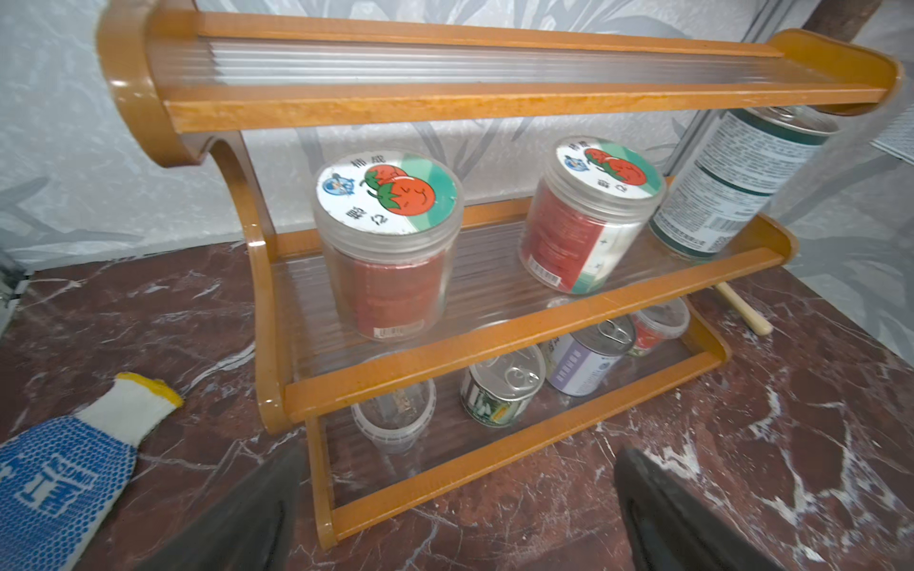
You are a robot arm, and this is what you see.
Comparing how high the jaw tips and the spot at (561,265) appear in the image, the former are lower.
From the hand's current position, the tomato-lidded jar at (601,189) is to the right.
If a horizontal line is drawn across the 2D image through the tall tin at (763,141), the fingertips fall below it.
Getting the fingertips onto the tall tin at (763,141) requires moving 9.2 in to the right, 2.7 in up and 7.8 in forward.
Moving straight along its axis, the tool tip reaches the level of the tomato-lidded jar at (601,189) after 5.8 in.
